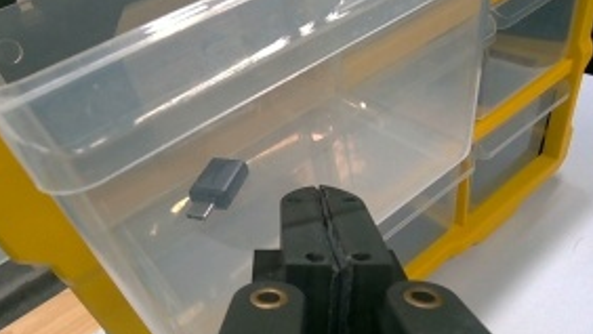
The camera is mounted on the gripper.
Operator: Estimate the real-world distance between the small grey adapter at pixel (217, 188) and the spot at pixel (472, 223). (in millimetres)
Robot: 289 millimetres.
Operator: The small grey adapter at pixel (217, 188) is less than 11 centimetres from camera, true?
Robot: Nope.
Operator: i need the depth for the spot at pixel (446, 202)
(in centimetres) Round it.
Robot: 35 centimetres.
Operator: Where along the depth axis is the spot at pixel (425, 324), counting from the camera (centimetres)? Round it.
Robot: 7 centimetres.
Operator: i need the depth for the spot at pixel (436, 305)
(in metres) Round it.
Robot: 0.07 metres.
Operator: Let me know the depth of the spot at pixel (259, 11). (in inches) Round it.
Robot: 3 inches.
